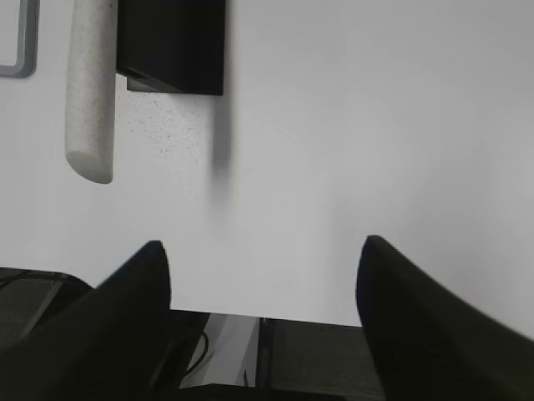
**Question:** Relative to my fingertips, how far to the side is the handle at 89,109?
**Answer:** 8 centimetres to the left to line up with the handle at 89,109.

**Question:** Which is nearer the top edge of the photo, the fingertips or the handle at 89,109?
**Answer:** The handle at 89,109 is nearer the top of the photo than the fingertips.

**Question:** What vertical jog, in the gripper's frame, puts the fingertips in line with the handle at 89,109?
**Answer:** In the end effector's frame, the vertical correction needed to align with the handle at 89,109 is 3 centimetres up.

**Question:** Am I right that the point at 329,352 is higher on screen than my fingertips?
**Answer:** No.

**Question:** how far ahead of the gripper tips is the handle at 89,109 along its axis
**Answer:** Around 9 centimetres forward.

